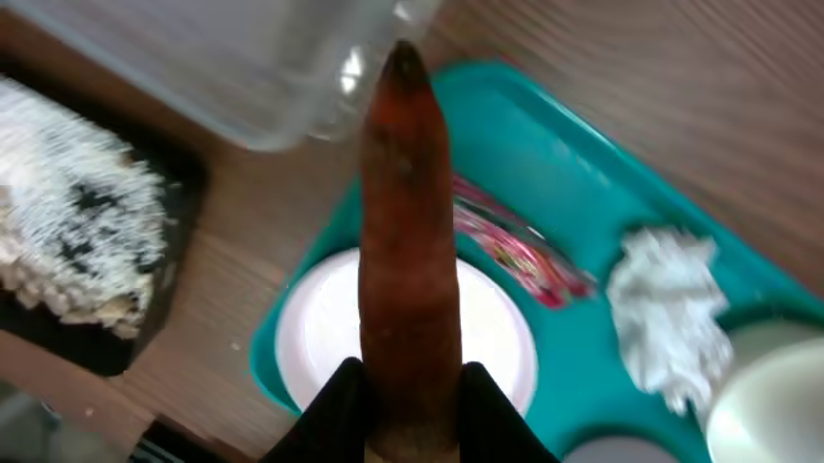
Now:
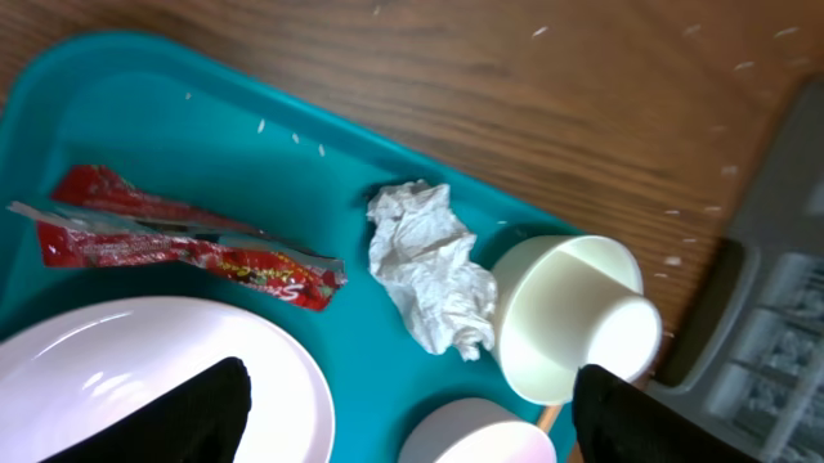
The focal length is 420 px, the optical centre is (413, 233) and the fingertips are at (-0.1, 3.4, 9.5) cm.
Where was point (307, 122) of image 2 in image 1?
[599, 153]
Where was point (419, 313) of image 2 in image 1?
[641, 345]
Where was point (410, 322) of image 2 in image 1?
[626, 349]
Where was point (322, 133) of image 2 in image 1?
[606, 162]
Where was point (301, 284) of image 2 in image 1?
[547, 282]
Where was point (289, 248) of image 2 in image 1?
[556, 253]
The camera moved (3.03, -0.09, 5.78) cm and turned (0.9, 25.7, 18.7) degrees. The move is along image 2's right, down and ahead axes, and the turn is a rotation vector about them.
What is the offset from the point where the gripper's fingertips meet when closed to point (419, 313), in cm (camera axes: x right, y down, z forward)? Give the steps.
In image 1: (641, 345)
Lens distortion: small, but there's too little parallax to triangulate reliably
Estimated depth ≈ 24.1 cm
Right of the camera = (x − centre x) × depth ÷ focal length = (419 − 413) × 24.1 ÷ 420 = 0.3 cm
Down from the camera = (y − centre y) × depth ÷ focal length = (313 − 233) × 24.1 ÷ 420 = 4.6 cm
Offset = (right, down, depth) − fingertips = (0.3, 4.6, 24.1) − (-0.1, 3.4, 9.5) = (0.4, 1.2, 14.6) cm
Between the fingers? no
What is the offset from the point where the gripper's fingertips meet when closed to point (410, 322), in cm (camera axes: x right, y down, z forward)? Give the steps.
In image 1: (626, 349)
Lens distortion: small, but there's too little parallax to triangulate reliably
Estimated depth ≈ 25.1 cm
Right of the camera = (x − centre x) × depth ÷ focal length = (410 − 413) × 25.1 ÷ 420 = -0.2 cm
Down from the camera = (y − centre y) × depth ÷ focal length = (322 − 233) × 25.1 ÷ 420 = 5.3 cm
Offset = (right, down, depth) − fingertips = (-0.2, 5.3, 25.1) − (-0.1, 3.4, 9.5) = (-0.1, 1.9, 15.6) cm
Between the fingers? no
